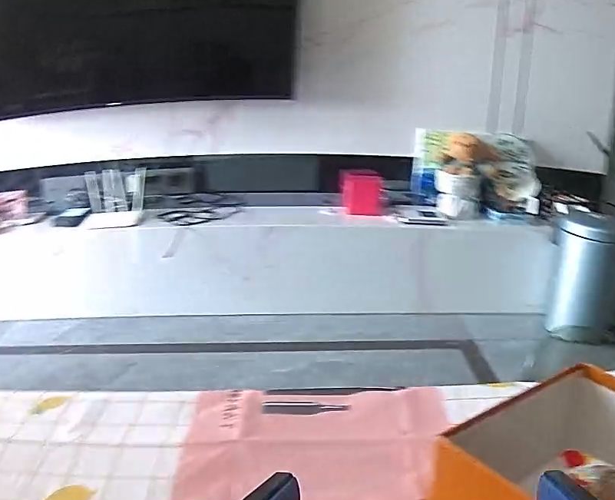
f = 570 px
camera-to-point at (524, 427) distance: 0.47 m.
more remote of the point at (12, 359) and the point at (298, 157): The point at (298, 157).
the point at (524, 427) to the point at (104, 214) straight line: 1.73 m.
